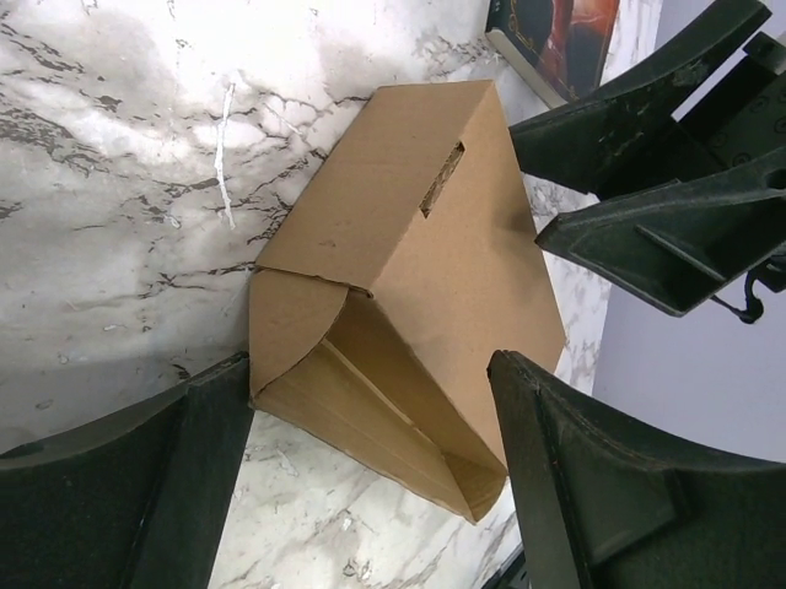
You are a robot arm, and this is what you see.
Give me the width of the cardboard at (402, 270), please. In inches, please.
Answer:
Roughly 5.0 inches.
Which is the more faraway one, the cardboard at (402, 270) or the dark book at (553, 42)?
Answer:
The dark book.
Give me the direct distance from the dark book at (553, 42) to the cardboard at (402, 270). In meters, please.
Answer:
Roughly 0.242 meters.
